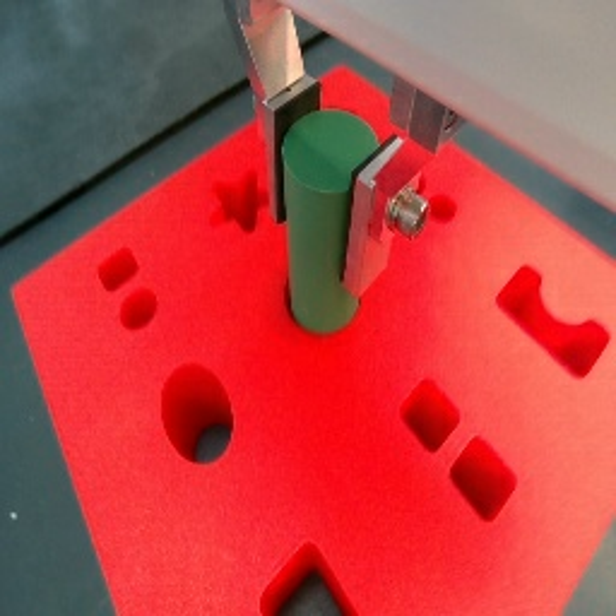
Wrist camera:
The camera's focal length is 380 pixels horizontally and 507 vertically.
* **pixel (468, 525) depth value:** 0.129 m
* **pixel (212, 25) depth estimate:** 0.318 m
* **farther object (pixel (448, 176) | the red block at (364, 482)):** pixel (448, 176)
* **more remote of pixel (90, 595) and pixel (191, 58):** pixel (191, 58)
* **camera-to-pixel (451, 415) distance:** 0.152 m
* **measured depth of pixel (196, 489):** 0.140 m
